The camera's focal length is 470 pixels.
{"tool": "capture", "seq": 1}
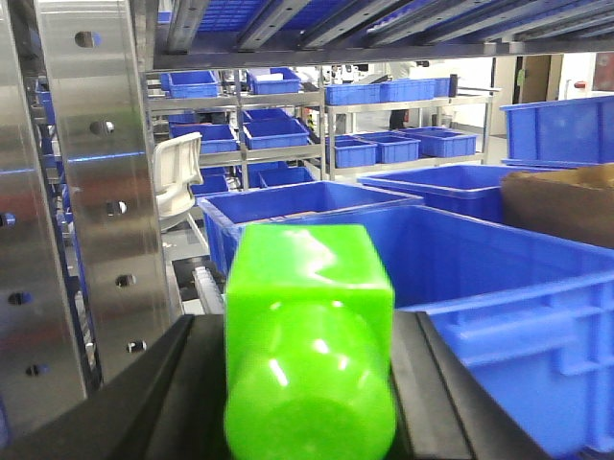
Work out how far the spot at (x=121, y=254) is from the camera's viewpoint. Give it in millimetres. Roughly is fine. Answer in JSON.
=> {"estimate_mm": 303}
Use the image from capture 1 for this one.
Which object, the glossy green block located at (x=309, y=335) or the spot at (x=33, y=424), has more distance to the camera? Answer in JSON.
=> {"estimate": "spot at (x=33, y=424)"}
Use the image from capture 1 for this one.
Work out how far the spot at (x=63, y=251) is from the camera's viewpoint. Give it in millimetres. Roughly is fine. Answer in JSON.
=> {"estimate_mm": 297}
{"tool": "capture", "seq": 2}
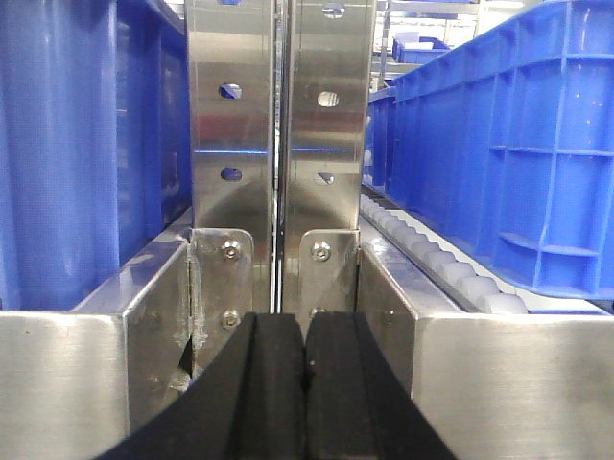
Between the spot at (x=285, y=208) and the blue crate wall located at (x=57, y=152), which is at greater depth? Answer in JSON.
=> {"estimate": "spot at (x=285, y=208)"}
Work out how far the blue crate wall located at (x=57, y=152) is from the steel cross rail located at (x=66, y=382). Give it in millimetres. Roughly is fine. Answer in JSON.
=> {"estimate_mm": 95}
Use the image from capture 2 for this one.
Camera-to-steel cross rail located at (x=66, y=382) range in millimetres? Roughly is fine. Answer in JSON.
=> {"estimate_mm": 179}
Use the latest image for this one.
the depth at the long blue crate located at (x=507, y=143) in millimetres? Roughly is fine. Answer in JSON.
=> {"estimate_mm": 303}
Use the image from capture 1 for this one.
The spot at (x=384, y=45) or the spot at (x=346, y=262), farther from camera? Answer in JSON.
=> {"estimate": "spot at (x=384, y=45)"}
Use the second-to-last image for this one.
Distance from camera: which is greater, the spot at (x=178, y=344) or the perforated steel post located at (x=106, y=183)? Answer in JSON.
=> {"estimate": "perforated steel post located at (x=106, y=183)"}
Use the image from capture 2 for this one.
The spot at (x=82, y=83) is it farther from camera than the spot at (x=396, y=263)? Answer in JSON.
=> {"estimate": false}
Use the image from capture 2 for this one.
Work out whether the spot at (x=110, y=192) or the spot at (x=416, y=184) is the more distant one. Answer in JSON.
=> {"estimate": "spot at (x=416, y=184)"}
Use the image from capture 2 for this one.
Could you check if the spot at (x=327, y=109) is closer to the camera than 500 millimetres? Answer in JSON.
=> {"estimate": true}
